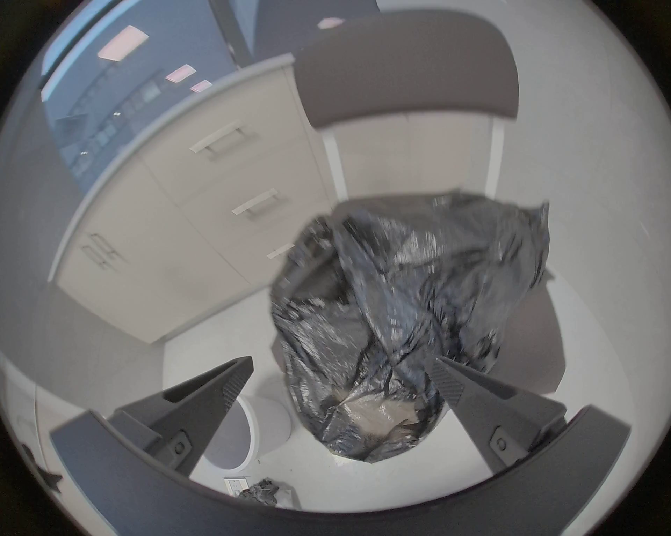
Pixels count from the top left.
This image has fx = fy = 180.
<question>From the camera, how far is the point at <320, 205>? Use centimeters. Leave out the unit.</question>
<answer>62.7</answer>
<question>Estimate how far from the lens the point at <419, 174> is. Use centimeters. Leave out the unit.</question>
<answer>68.5</answer>
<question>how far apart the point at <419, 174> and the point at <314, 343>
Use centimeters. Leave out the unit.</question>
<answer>80.7</answer>
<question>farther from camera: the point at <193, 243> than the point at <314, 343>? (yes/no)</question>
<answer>Yes</answer>
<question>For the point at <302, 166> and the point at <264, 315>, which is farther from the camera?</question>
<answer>point at <264, 315></answer>
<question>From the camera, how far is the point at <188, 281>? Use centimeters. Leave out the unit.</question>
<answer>59.9</answer>
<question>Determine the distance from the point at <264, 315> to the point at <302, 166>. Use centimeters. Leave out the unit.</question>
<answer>63.8</answer>
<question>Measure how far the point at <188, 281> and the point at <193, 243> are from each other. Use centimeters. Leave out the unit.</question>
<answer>18.8</answer>
